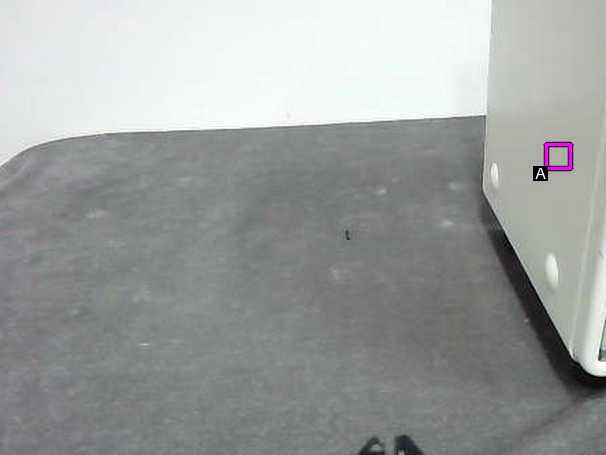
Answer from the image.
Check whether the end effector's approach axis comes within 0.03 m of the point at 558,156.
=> Nope.
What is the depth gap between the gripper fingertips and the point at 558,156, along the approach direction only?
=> 0.17 m.
